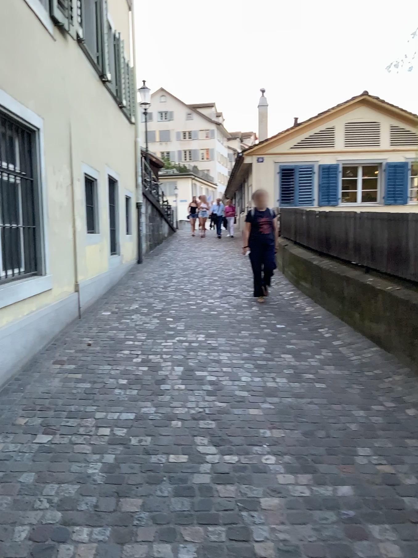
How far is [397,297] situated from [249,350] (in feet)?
4.65

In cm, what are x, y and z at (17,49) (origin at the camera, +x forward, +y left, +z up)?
(423, 165, 198)

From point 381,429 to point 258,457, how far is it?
0.89 metres

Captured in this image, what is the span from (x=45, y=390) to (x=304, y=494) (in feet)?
6.60

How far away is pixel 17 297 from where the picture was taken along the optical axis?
4105 millimetres

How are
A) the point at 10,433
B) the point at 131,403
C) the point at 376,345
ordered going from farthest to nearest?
the point at 376,345 > the point at 131,403 > the point at 10,433

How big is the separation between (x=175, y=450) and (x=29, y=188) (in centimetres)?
292

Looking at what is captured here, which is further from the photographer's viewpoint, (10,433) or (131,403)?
(131,403)

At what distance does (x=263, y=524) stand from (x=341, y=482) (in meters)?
0.54

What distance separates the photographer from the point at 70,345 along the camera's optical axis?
4.59 metres

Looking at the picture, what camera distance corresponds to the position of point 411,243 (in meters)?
4.28

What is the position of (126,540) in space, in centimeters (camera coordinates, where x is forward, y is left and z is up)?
(206, 34, -108)

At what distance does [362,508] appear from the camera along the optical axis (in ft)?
7.58

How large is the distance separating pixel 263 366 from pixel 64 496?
2250mm

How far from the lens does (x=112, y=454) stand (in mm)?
2707

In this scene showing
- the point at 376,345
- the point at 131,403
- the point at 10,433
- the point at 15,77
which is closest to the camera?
the point at 10,433

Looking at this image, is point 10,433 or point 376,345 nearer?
point 10,433

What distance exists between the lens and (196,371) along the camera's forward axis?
13.3ft

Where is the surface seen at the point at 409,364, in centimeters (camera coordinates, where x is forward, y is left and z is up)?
(406, -164, -70)

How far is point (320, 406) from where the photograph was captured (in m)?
3.45

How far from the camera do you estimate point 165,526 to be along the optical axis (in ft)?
7.07

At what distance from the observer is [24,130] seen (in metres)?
4.47
